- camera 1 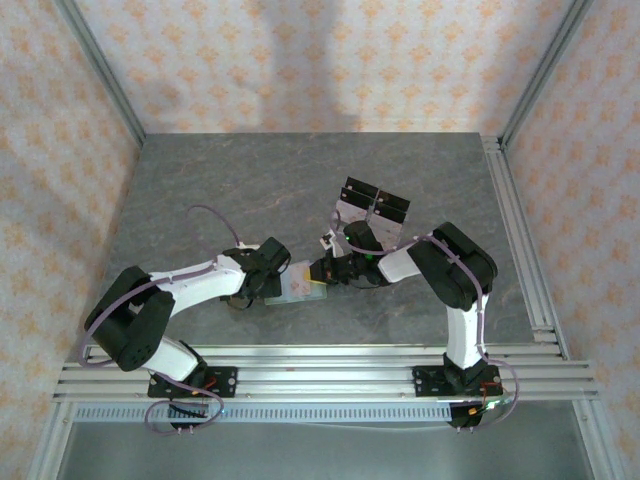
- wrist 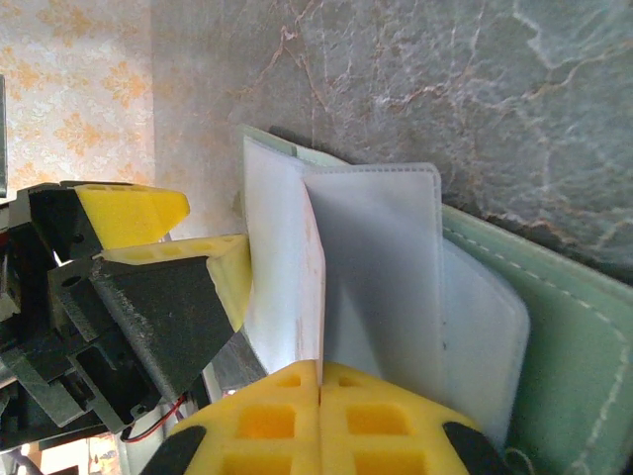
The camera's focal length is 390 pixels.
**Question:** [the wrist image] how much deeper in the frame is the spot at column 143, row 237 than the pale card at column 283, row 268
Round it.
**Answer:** 4 inches

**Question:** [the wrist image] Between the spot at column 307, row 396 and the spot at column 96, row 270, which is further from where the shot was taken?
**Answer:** The spot at column 96, row 270

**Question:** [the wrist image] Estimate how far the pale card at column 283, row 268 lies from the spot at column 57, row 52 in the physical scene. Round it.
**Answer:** 21 inches

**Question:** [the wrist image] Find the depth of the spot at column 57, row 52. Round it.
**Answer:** 19 inches

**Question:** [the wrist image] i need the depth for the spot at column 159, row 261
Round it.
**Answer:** 5 inches

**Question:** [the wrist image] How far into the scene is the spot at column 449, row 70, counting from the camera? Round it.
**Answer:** 3 inches

